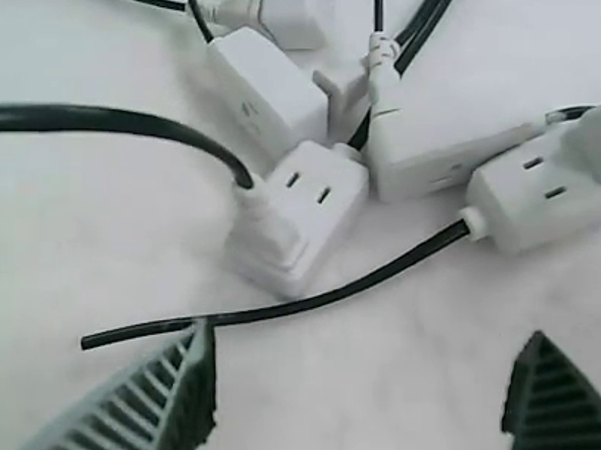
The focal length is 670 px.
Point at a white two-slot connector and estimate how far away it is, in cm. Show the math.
Position in the image: (312, 196)
Edge pixels: (249, 278), (339, 146)
Span in pixels = sqrt((339 - 249)**2 + (278 - 146)**2) = 160 px
Real span ~ 5.6 cm
Depth = focal length * real span / span in pixels = 670 * 5.6 / 160 = 23.4 cm
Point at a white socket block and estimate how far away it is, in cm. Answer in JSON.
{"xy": [269, 93], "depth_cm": 22.6}
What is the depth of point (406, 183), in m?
0.223
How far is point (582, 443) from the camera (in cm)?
9.3
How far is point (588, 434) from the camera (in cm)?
9.4
